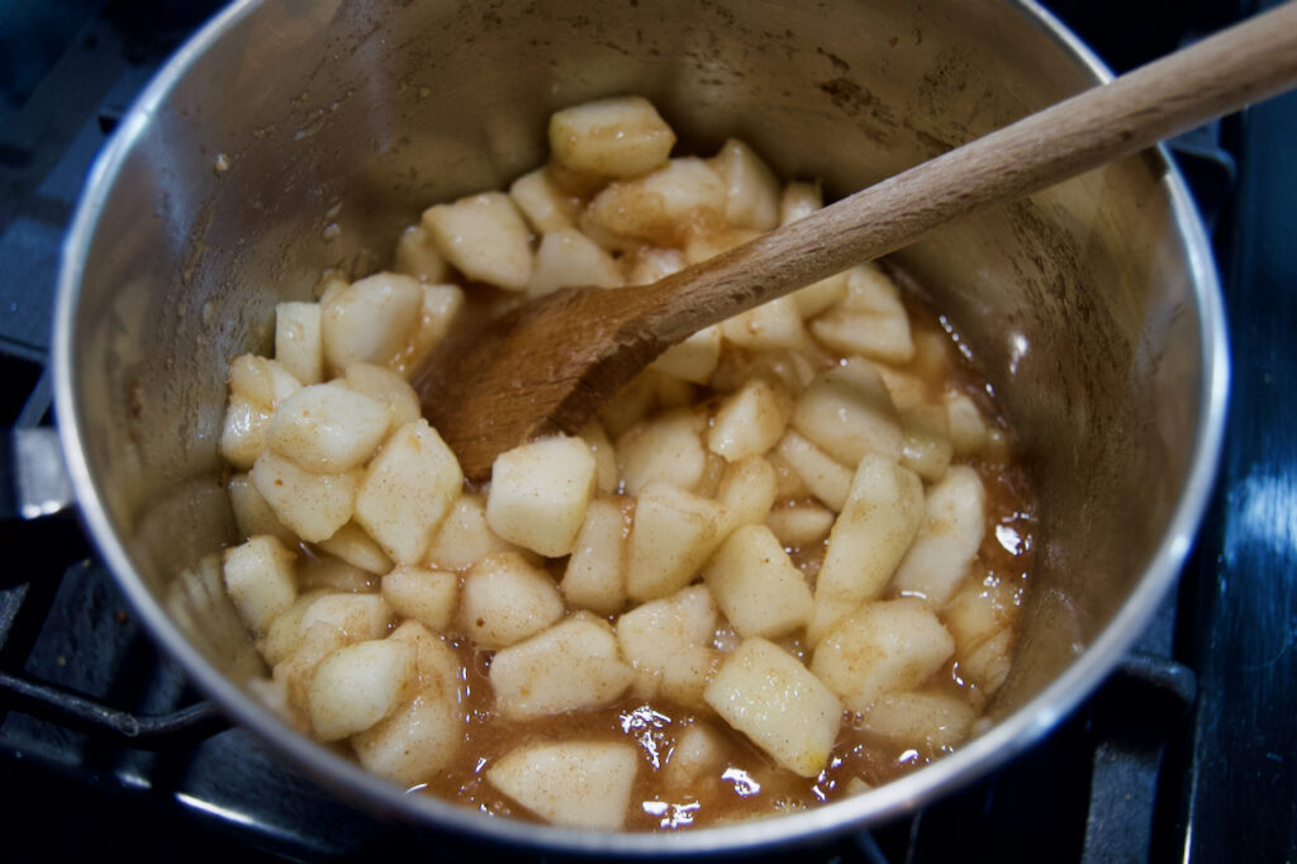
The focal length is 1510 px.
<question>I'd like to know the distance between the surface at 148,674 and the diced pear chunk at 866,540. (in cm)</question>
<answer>13.5 centimetres</answer>
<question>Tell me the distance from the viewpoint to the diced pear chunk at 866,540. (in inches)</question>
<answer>10.8 inches</answer>
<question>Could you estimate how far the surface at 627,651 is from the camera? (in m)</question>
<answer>0.269 metres</answer>
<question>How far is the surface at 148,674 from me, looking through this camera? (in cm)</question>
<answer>27.9 centimetres</answer>
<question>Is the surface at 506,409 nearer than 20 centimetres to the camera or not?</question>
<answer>no</answer>
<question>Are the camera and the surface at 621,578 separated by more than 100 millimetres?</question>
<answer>yes</answer>
